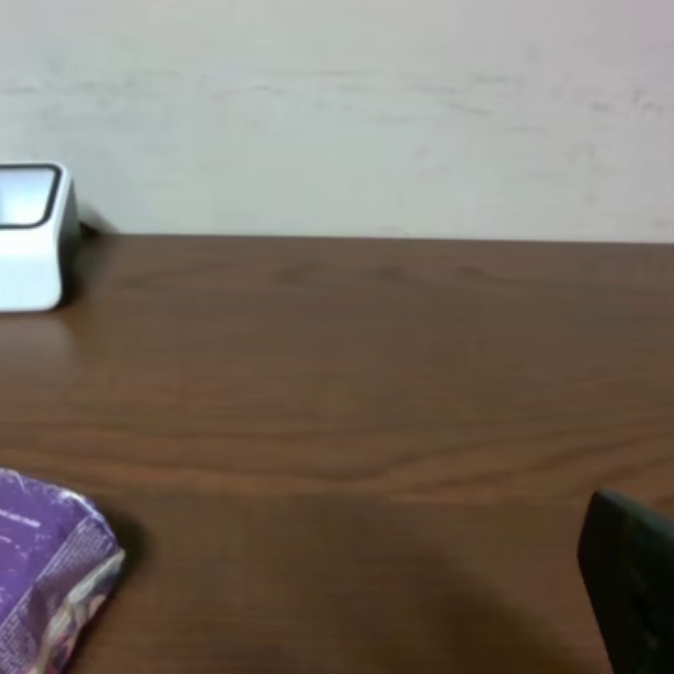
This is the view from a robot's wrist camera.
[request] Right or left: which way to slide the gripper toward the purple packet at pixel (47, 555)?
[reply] It's left for the purple packet at pixel (47, 555).
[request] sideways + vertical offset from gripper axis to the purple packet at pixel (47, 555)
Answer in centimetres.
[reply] It's 7.9 centimetres to the left and 9.3 centimetres down in the gripper's frame.
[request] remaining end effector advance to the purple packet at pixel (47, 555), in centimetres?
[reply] Roughly 9.4 centimetres.
